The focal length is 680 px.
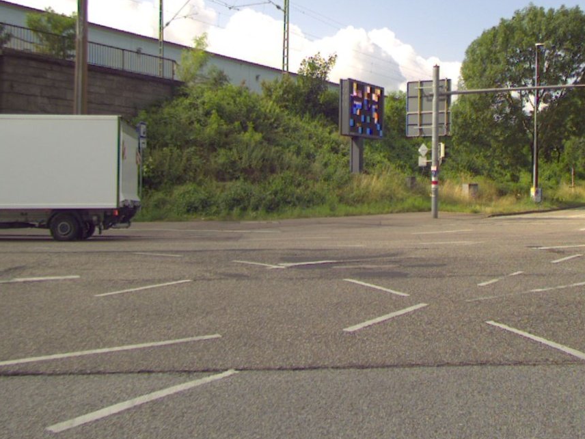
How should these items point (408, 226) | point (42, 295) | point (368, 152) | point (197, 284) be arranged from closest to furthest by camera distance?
1. point (42, 295)
2. point (197, 284)
3. point (408, 226)
4. point (368, 152)

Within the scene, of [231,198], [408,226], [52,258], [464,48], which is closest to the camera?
[52,258]

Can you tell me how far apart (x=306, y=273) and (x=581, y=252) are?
5533mm

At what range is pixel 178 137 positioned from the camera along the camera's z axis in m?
29.6

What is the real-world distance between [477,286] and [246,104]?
85.5 ft

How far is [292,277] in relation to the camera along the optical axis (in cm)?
937

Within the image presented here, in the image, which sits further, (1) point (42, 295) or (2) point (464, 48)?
(2) point (464, 48)

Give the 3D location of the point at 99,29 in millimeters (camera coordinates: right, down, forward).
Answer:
(-17745, -16962, 62836)

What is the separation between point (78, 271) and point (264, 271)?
9.29 ft

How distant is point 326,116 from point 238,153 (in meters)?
14.0

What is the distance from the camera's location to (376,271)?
9.80 m

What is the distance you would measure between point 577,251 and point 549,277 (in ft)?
12.1

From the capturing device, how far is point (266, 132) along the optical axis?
33776mm

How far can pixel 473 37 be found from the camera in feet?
148

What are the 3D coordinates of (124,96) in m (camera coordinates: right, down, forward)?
(-7.84, -5.59, 31.99)

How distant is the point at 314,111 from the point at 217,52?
3817 cm

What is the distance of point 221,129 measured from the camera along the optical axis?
31690mm

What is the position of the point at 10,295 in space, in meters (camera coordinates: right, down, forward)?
(-3.27, 0.85, 8.18)

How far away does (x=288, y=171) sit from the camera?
30431 mm

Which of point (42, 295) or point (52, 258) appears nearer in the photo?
point (42, 295)

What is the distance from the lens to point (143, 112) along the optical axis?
31.2m

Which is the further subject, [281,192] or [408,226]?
[281,192]

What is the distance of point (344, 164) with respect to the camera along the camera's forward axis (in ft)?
116
